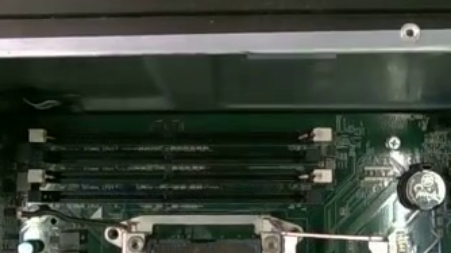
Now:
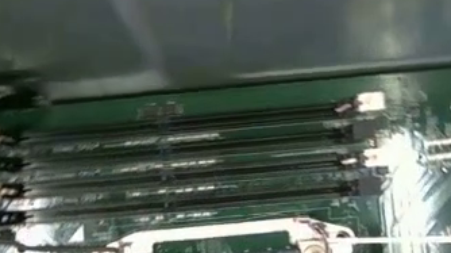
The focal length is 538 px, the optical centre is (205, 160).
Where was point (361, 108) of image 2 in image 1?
[314, 139]
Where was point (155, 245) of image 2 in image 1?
[155, 226]
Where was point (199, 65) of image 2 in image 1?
[197, 98]
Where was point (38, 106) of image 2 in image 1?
[74, 113]
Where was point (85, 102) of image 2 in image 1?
[111, 114]
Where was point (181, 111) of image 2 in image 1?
[182, 128]
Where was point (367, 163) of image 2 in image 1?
[315, 179]
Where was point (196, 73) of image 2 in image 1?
[195, 102]
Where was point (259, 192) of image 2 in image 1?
[235, 194]
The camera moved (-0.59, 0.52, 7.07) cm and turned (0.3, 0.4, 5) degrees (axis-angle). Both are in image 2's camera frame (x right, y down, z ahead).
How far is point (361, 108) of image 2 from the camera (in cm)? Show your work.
Match in image 1: (314, 139)
Lens distortion: small
Corrected for the turn = (314, 139) rotated by (-0.3, -0.4, -5) degrees = (308, 133)
Shift in x = 308 − 361 = -53 px
Pixels from centre = 308 − 205 = 103 px
Depth = (focal length × move right − pixels from centre × move ahead) ÷ shift = (538 × (-0.59) − 103 × 7.07) ÷ (-53) = (-317.42 − 728.21) ÷ (-53) = -1045.63 ÷ (-53) = 19.7 cm
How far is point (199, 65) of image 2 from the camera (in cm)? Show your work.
Match in image 1: (197, 98)
Lens distortion: small
Corrected for the turn = (197, 98) rotated by (-0.3, -0.4, -5) degrees = (188, 102)
Shift in y = 102 − 65 = 37 px
Pixels from centre = 102 − 160 = -58 px
Depth = (focal length × move down − pixels from centre × move ahead) ÷ shift = (538 × 0.52 − (-58) × 7.07) ÷ 37 = (279.76 − (-410.06)) ÷ 37 = 689.82 ÷ 37 = 18.6 cm
